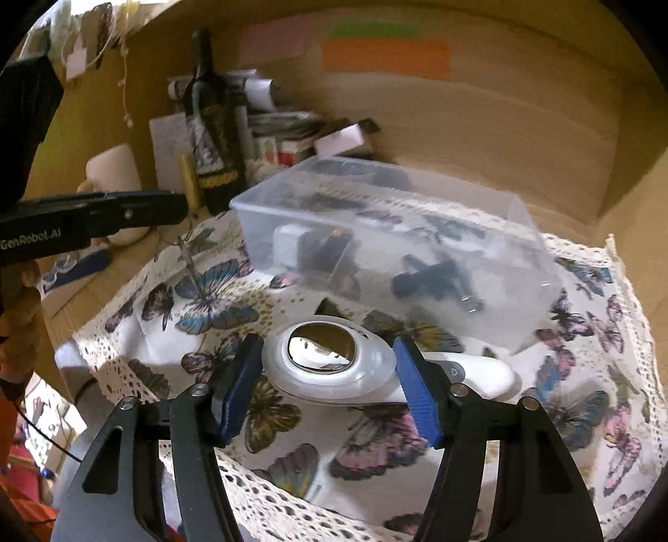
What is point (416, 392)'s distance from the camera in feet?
0.266

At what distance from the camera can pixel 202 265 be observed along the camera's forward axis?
0.818 ft

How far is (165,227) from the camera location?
0.352 metres

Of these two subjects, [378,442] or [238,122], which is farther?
[238,122]

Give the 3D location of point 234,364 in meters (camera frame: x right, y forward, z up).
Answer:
(-0.036, 0.090, -0.034)

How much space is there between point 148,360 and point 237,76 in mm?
364

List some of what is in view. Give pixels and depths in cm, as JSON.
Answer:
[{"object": "box", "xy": [397, 250], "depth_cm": 15.9}, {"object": "butterfly cloth", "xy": [376, 438], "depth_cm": 12.6}]

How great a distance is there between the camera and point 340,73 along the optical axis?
32.2cm

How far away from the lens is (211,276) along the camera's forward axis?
0.238 metres

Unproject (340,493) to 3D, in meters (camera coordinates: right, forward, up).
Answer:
(0.007, 0.101, -0.116)

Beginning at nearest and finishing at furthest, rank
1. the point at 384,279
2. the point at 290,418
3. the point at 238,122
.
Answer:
the point at 290,418, the point at 384,279, the point at 238,122

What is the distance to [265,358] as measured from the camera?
10.8cm

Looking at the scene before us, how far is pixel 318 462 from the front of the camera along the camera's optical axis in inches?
4.56

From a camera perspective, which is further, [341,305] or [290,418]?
[341,305]

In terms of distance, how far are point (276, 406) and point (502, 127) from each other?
44.4 centimetres

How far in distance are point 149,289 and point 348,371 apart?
0.215 m

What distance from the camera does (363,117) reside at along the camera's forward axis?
1.186 feet

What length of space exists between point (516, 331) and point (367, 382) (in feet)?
0.433
